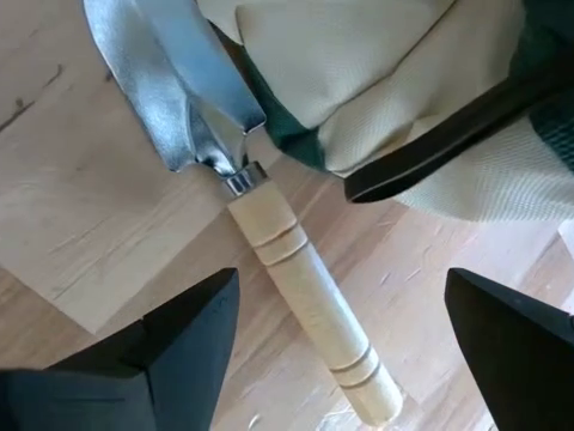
Tallying items from right to left across the image, does the wooden-handled trowel get tallied before the wooden handle? Answer: No
Which way should I push the wooden handle to get it closer to the wooden-handled trowel: right or left, from the camera's view? Answer: Left
Which side of the photo, top or bottom, should a crop start from so that the wooden-handled trowel disappears before the wooden handle? Answer: Top
